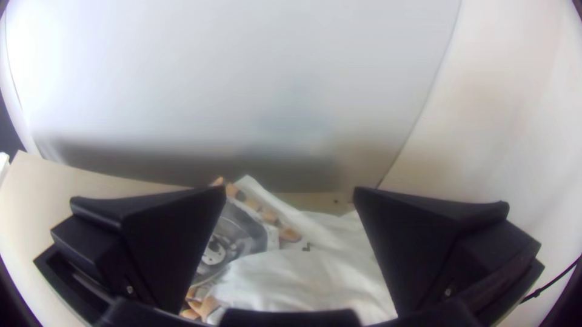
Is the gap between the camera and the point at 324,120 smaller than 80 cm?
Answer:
yes
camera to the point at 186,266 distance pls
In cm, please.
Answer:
6
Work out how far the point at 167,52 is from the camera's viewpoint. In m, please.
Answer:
0.35
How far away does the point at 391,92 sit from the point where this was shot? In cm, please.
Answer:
47
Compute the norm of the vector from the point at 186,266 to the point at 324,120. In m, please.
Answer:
0.47
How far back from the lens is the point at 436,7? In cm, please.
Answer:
31
